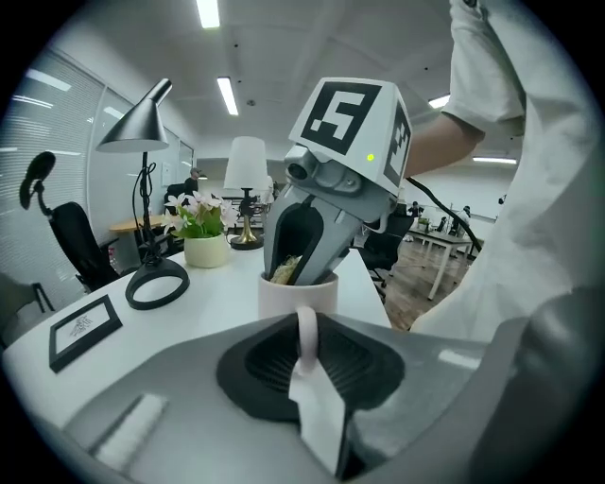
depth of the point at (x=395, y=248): 1265 millimetres
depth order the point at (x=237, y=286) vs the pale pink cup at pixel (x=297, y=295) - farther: The point at (x=237, y=286)
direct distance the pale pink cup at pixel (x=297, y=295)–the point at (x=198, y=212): 354 millimetres
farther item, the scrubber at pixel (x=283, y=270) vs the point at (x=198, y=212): The point at (x=198, y=212)
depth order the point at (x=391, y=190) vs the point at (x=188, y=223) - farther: The point at (x=188, y=223)
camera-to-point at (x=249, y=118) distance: 2724 millimetres
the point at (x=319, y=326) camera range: 95 millimetres
